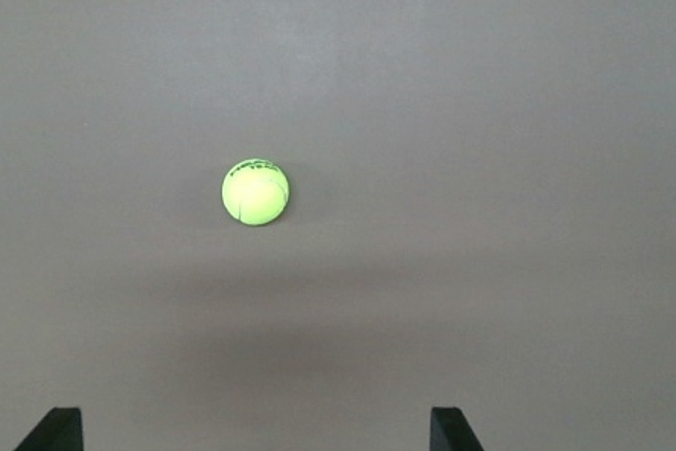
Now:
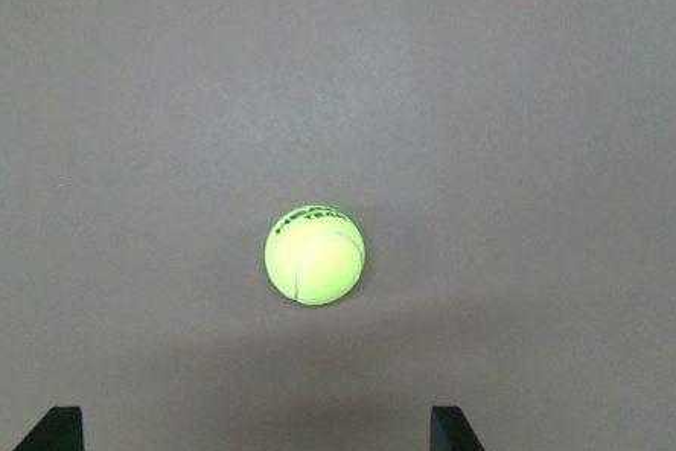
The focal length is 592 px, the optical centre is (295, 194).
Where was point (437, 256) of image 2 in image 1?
[340, 200]
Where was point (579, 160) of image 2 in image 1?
[443, 144]
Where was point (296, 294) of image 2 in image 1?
[239, 216]
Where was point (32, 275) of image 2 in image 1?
[62, 186]
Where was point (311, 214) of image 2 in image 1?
[254, 165]
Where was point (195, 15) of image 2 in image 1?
[188, 14]
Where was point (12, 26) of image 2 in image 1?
[56, 8]
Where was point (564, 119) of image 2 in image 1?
[436, 115]
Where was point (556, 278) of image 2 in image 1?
[418, 222]
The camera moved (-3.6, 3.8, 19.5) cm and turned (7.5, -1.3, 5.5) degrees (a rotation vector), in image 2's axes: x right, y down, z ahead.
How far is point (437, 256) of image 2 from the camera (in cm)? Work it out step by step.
In image 1: (340, 200)
Lens distortion: small
With the camera's turn undone = (340, 200) rotated by (-7.5, 1.3, -5.5) degrees = (358, 273)
Disparity in x = 358 - 437 = -79 px
Pixels from centre = 358 - 295 = 63 px
Depth = (focal length · move right - pixels from centre · move ahead) / disparity = (592 · (-3.6) - 63 · 19.5) / (-79) = (-2131.2 - 1228.5) / (-79) = -3359.7 / (-79) = 42.5 cm
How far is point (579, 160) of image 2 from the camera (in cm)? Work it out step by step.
In image 1: (443, 144)
Lens distortion: small
With the camera's turn undone = (443, 144) rotated by (-7.5, 1.3, -5.5) degrees = (455, 207)
Disparity in x = 455 - 579 = -124 px
Pixels from centre = 455 - 295 = 160 px
Depth = (focal length · move right - pixels from centre · move ahead) / disparity = (592 · (-3.6) - 160 · 19.5) / (-124) = (-2131.2 - 3120) / (-124) = -5251.2 / (-124) = 42.3 cm
